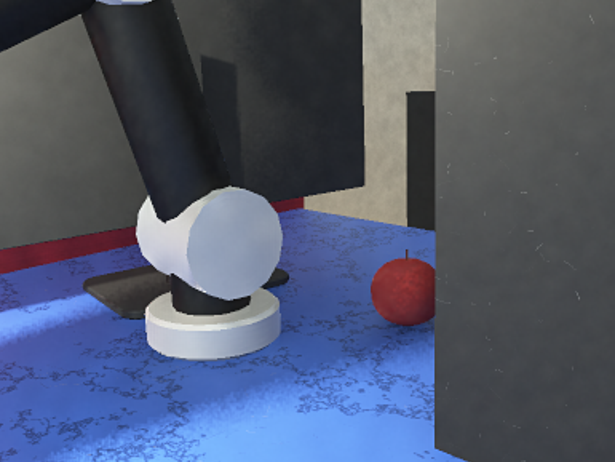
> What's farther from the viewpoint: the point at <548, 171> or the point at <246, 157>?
the point at <246, 157>
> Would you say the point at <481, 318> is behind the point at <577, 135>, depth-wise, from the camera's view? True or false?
true
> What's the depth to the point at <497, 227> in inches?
roughly 16 in
